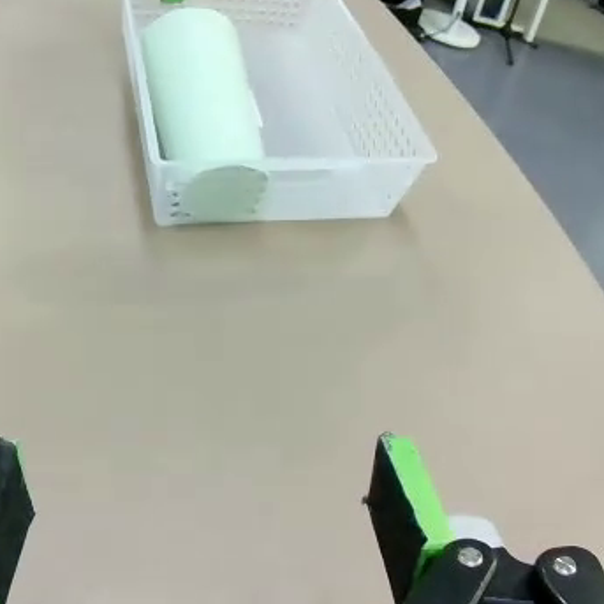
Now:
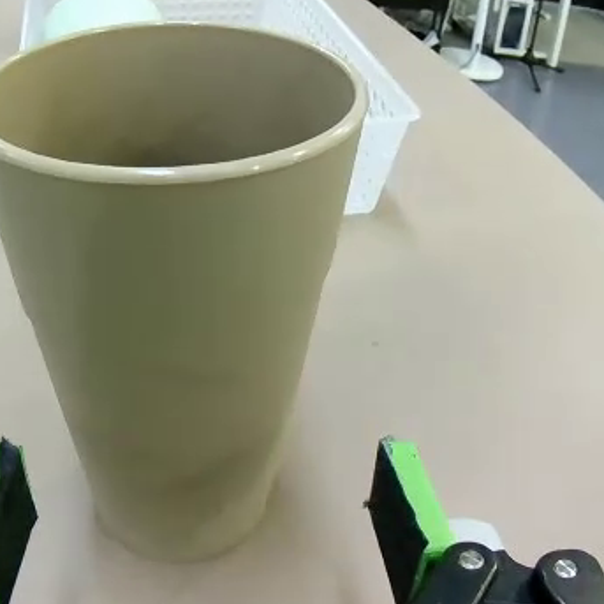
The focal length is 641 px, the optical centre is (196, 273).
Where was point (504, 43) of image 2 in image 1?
[484, 12]
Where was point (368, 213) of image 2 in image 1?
[382, 218]
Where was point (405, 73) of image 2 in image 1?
[412, 85]
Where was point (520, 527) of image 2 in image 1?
[478, 451]
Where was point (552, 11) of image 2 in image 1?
out of view
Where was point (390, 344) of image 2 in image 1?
[399, 320]
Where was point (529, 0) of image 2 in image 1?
out of view
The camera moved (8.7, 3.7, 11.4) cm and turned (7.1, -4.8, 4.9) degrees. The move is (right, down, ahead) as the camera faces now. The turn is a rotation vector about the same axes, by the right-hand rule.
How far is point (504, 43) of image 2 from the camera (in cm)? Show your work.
Match in image 1: (484, 12)
Lens distortion: too large to triangulate
Depth ≈ 304.8 cm
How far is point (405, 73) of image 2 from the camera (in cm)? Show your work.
Match in image 1: (412, 85)
Lens distortion: too large to triangulate
Depth ≈ 56.3 cm
